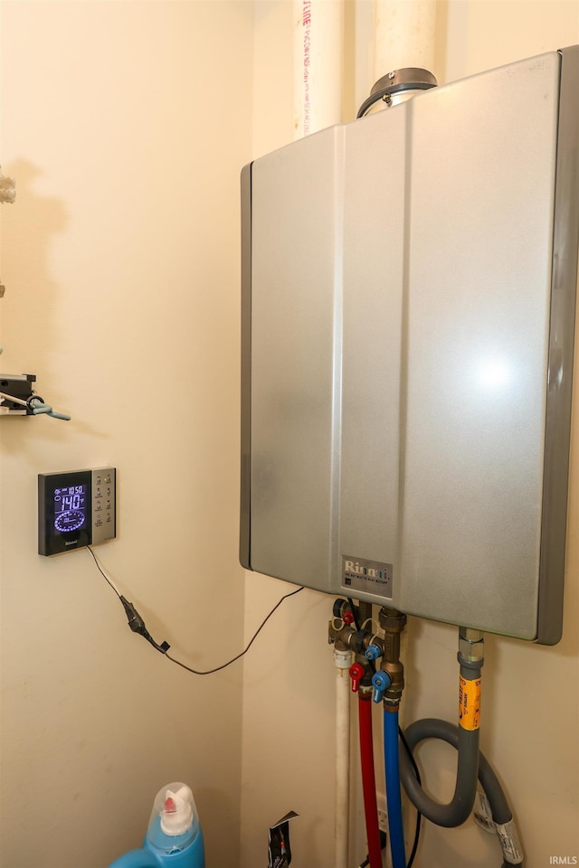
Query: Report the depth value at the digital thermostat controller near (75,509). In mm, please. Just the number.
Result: 734
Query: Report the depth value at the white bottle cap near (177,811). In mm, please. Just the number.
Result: 714
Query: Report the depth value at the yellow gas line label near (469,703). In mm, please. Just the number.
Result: 671
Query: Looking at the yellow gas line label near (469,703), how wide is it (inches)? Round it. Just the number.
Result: 1
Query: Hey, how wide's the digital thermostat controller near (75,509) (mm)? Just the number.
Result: 140
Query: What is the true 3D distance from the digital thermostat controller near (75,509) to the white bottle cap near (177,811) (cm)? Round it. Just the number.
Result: 45
